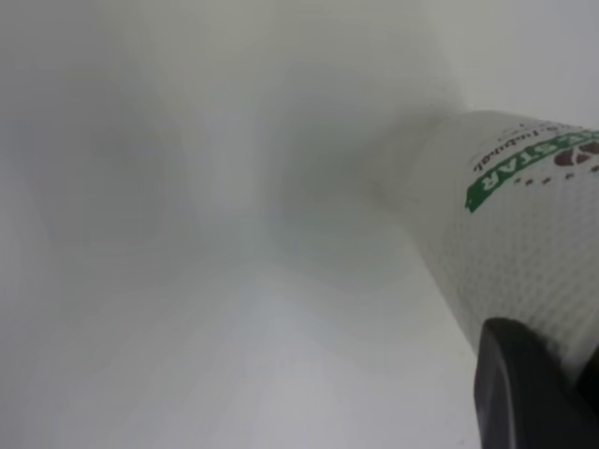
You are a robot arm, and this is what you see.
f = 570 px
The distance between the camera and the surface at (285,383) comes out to 270mm.
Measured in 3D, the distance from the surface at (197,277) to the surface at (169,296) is 15mm.
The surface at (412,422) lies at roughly 289mm from the camera.
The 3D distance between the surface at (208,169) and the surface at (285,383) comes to 106mm.
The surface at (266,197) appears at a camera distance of 260mm.
